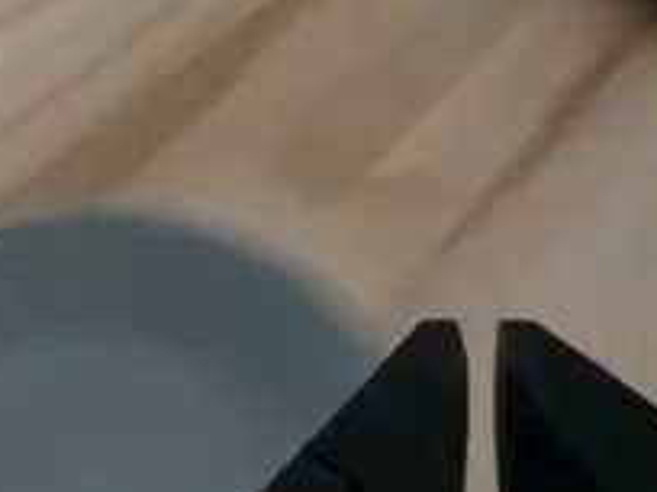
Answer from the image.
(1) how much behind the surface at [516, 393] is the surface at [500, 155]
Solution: The surface at [500, 155] is 399 millimeters farther back.
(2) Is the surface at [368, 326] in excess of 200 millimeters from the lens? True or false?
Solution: true
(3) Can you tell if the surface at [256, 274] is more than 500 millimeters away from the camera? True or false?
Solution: false
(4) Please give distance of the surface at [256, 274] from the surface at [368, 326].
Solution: That's roughly 145 millimeters.
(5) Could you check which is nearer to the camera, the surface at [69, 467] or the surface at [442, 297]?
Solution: The surface at [69, 467], I think.
